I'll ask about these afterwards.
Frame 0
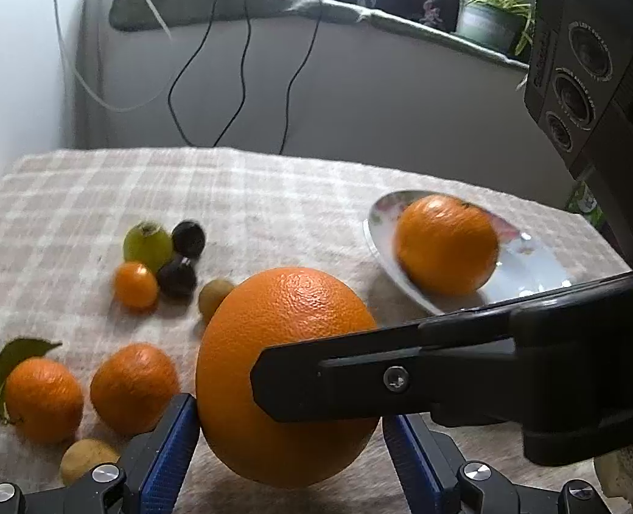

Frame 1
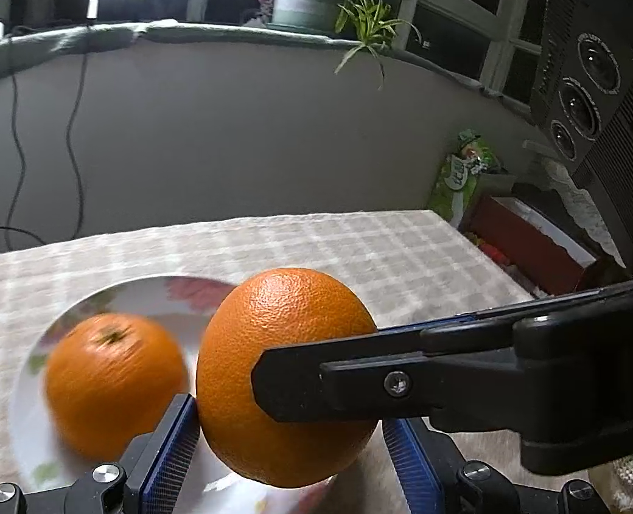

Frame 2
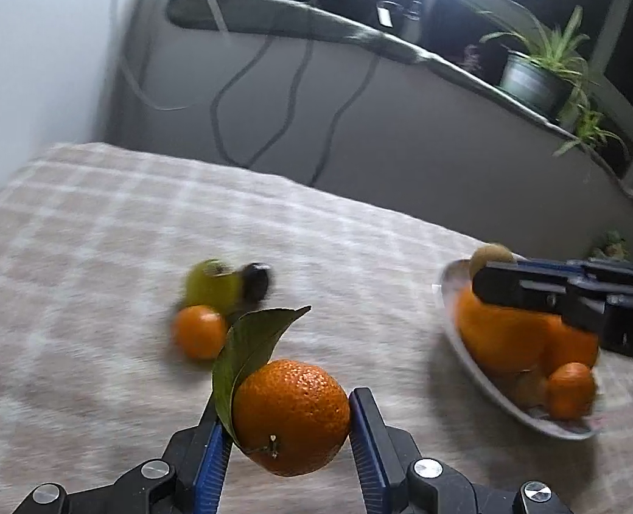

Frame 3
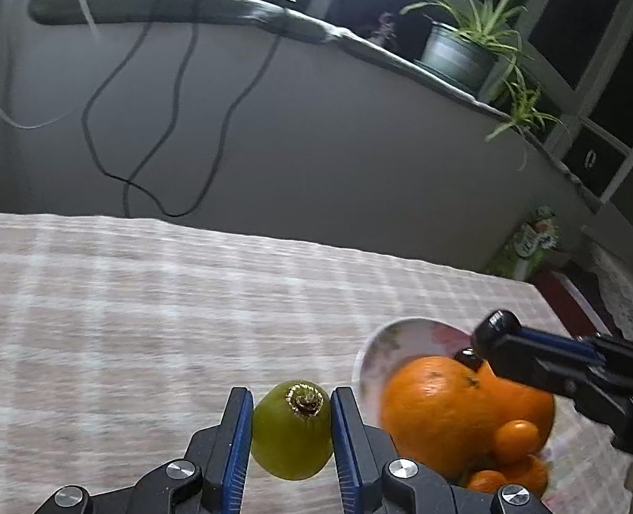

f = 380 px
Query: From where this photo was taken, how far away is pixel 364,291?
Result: 326 mm
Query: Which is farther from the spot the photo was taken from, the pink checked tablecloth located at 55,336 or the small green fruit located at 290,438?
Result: The pink checked tablecloth
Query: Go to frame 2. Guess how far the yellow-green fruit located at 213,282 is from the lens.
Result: 193 mm
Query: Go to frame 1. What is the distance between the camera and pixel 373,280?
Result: 335 mm
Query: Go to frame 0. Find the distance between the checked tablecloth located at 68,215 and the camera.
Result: 247 mm
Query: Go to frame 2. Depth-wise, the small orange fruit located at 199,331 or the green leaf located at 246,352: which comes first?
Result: The green leaf
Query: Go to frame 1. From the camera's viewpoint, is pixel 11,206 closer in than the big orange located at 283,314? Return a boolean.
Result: False
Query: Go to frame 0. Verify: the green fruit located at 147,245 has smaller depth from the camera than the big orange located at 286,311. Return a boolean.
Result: False
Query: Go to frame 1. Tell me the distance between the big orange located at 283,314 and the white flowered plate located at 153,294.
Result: 151 mm
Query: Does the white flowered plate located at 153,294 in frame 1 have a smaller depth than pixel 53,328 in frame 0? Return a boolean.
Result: False
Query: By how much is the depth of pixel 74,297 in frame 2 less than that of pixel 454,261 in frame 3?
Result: 769 mm
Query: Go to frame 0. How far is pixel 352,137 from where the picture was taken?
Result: 688 mm
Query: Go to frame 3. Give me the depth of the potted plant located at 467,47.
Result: 597 mm
